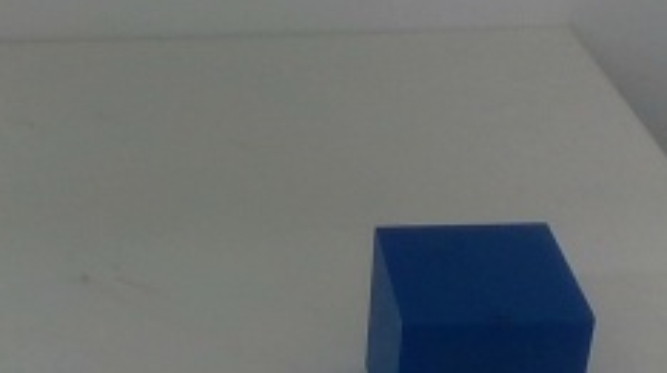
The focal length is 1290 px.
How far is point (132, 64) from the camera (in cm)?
61.2
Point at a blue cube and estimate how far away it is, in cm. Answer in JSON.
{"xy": [477, 345], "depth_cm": 34.2}
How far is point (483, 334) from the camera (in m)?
0.340
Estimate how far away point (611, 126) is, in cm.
55.7
